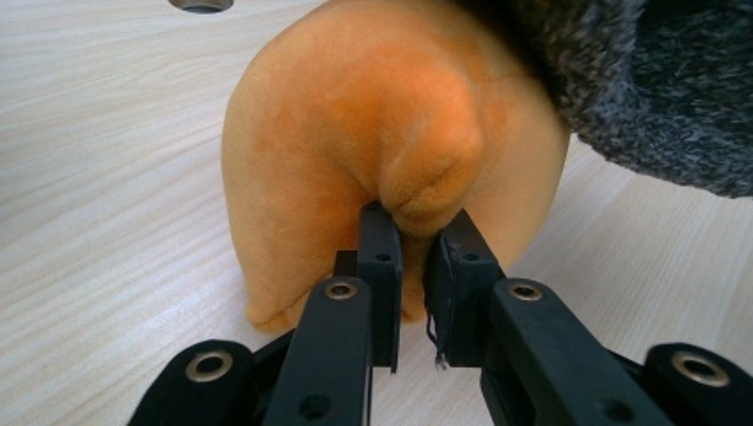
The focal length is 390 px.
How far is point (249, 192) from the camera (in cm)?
10.9
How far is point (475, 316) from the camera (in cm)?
8.0
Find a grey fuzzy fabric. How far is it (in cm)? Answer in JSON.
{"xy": [649, 71], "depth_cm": 10.6}
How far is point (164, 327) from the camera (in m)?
0.15
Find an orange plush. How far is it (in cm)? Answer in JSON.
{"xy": [391, 109], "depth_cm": 8.3}
